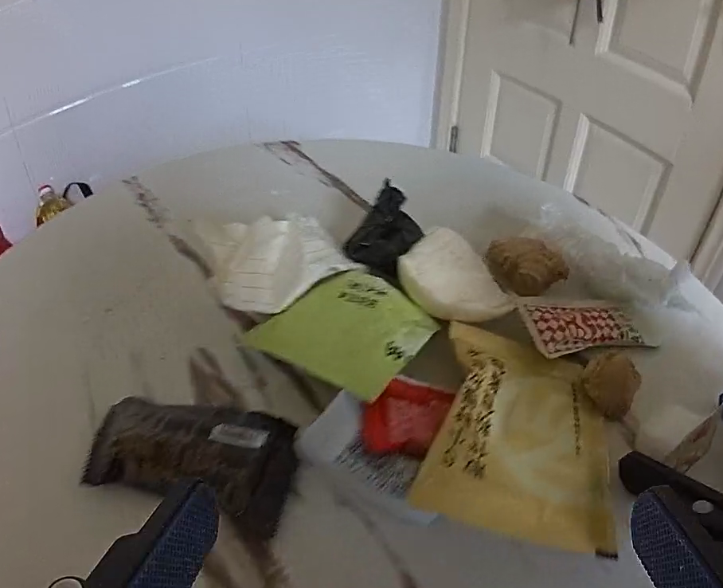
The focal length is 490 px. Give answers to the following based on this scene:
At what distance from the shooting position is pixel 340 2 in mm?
1200

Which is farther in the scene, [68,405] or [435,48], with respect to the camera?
[435,48]

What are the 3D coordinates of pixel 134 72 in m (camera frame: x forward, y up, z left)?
(1.061, 0.536, 0.557)

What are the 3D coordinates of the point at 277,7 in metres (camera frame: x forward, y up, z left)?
(1.136, 0.725, 0.230)

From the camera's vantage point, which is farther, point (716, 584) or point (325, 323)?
point (325, 323)

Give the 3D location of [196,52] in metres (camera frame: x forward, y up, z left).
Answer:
(1.112, 0.594, 0.418)

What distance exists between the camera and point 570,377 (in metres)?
0.253

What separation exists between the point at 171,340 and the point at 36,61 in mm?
1055

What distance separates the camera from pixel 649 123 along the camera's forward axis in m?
0.886

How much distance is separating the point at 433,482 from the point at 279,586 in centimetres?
8.0

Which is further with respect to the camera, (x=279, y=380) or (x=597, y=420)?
(x=279, y=380)

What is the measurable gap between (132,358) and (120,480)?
3.22 inches

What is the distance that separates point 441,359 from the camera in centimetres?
27.3

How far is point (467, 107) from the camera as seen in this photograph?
1.418 meters

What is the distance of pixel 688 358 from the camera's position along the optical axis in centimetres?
26.4

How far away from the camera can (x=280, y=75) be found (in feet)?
4.139

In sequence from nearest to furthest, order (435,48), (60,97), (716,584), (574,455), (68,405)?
(716,584) < (574,455) < (68,405) < (60,97) < (435,48)

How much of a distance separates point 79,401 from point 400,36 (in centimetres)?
138.1

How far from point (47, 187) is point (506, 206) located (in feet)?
3.851

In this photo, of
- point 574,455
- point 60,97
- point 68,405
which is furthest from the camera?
point 60,97

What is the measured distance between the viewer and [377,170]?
1.427ft

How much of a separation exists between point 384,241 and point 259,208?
12.3cm

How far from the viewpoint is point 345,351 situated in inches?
10.05
